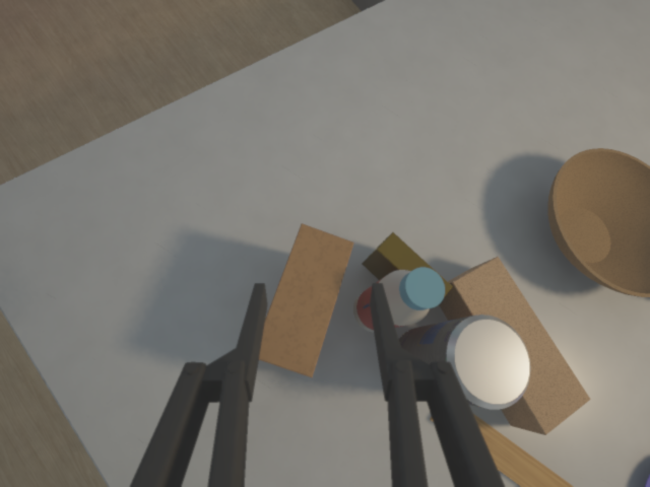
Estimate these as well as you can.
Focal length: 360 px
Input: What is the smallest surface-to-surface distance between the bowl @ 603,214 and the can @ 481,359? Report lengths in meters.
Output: 0.151 meters.
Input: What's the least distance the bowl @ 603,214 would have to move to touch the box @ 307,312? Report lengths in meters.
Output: 0.236 meters.
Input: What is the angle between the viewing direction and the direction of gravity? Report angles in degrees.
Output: 20 degrees.
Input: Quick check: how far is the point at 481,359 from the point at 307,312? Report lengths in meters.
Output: 0.131 meters.
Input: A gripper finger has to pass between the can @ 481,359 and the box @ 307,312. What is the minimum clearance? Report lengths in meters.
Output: 0.084 meters.
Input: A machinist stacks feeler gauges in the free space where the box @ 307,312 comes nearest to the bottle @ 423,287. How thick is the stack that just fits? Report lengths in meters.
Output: 0.032 meters.
